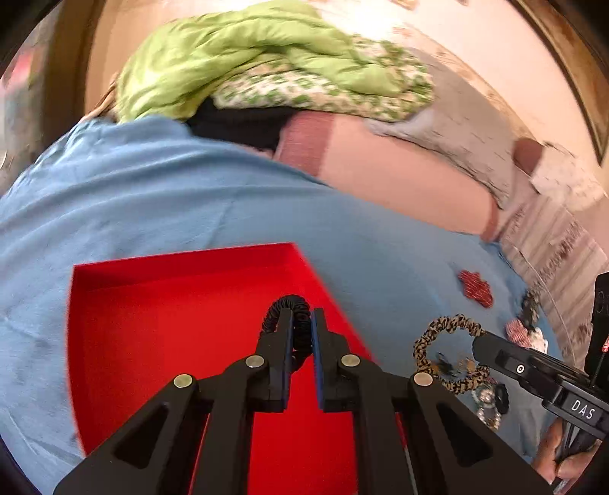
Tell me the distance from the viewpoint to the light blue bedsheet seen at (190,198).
302 mm

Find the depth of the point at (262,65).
429 mm

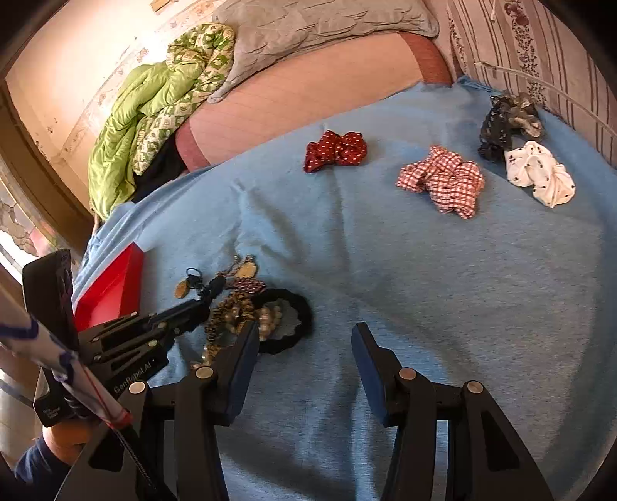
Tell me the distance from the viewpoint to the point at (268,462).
112 mm

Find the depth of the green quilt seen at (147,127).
552 mm

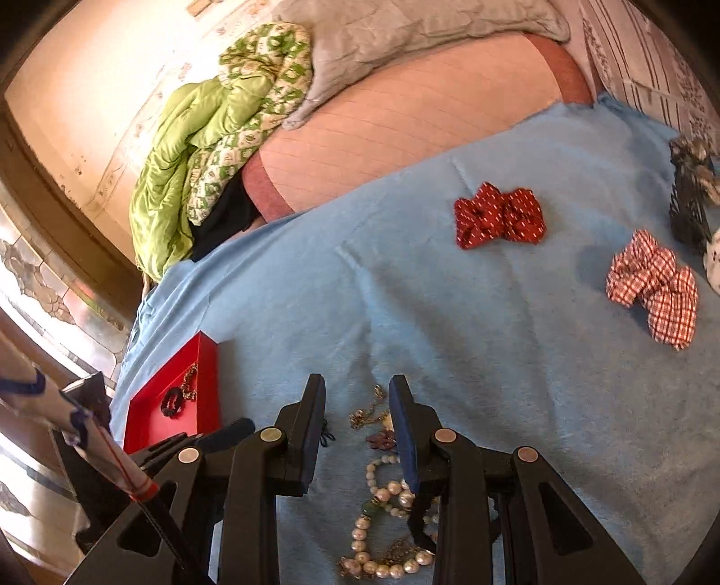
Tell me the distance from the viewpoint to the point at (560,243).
190 mm

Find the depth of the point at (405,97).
381 mm

